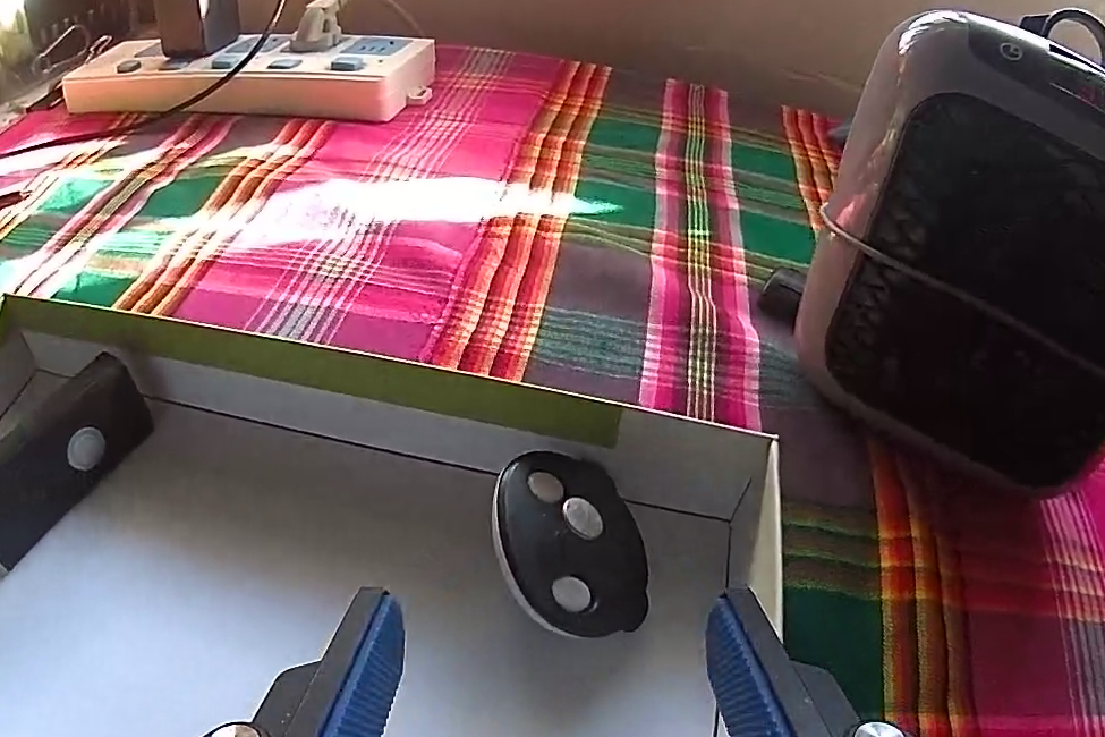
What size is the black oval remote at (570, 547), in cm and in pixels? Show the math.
True size ≈ 4.5 cm
Edges: (551, 451), (588, 638)
Size in pixels = √((588 - 551)² + (638 - 451)²) = 191 px
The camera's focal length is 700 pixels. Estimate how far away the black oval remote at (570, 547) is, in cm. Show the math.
Depth = focal length · true size / size in pixels = 700 · 4.5 / 191 = 16.5 cm
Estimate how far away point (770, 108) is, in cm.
40.2
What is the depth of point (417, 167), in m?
0.30
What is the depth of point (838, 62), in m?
0.42
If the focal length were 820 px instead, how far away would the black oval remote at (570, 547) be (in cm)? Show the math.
Depth = focal length · true size / size in pixels = 820 · 4.5 / 191 = 19.3 cm
